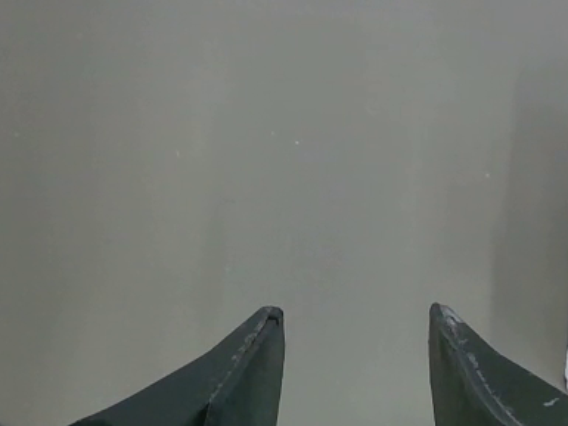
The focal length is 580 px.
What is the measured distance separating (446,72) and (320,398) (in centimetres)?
20.1

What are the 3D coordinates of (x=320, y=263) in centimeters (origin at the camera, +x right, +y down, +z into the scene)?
(2.1, 2.8, 31.4)

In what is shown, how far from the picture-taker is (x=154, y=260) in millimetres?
313

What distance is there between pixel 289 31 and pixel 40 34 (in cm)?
13.7

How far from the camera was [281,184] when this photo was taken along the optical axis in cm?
32.3

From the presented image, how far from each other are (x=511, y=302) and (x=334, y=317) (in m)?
0.101

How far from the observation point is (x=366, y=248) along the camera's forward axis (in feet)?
1.036

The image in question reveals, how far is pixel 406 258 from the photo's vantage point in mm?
315

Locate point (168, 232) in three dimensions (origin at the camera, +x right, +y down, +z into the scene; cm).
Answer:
(-6.1, 1.1, 31.6)

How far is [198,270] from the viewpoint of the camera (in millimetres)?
312

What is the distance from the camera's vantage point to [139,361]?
0.990 ft

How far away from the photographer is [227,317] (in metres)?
0.307

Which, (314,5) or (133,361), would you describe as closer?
(133,361)

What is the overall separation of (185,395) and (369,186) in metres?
0.247

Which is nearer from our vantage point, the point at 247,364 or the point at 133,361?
the point at 247,364

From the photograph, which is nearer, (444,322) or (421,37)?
(444,322)

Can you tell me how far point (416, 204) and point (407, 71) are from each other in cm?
8.0

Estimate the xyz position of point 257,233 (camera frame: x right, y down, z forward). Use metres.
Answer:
(-0.014, 0.012, 0.317)

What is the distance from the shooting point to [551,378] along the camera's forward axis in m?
0.301

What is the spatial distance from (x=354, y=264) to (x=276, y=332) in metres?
0.184

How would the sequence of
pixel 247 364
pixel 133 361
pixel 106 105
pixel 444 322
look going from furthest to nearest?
pixel 106 105 → pixel 133 361 → pixel 444 322 → pixel 247 364

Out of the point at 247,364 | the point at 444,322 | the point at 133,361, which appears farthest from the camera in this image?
the point at 133,361

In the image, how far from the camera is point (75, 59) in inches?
13.23
